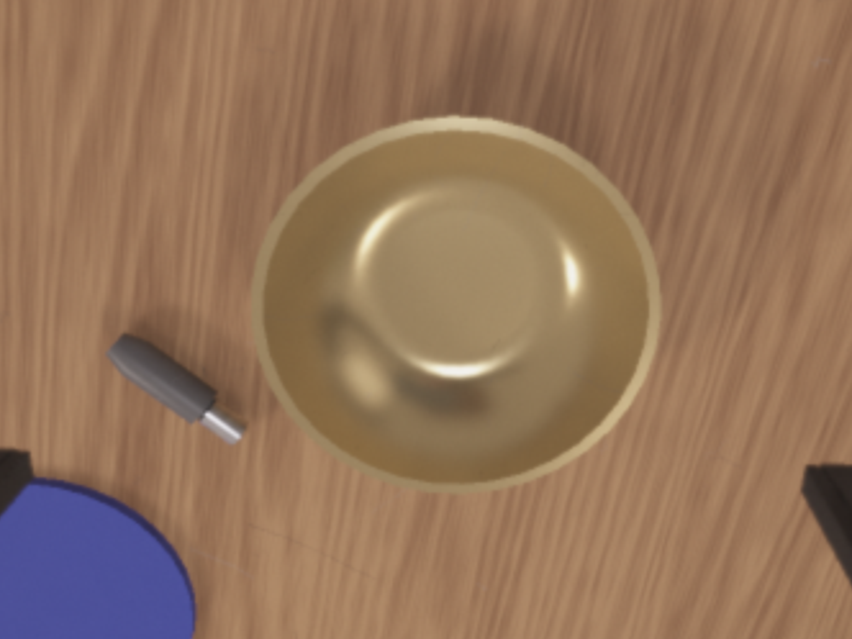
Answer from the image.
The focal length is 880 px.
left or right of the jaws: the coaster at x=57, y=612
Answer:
It's left for the coaster at x=57, y=612.
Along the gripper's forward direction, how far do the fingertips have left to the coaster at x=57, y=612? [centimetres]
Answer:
Roughly 12.9 cm.
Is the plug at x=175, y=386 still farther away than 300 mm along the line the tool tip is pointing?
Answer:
No
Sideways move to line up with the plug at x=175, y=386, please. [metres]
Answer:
Around 0.080 m left.
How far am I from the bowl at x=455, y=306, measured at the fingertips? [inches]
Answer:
About 5.5 in straight-line.
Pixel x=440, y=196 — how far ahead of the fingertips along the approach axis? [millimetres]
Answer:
135 mm or so.
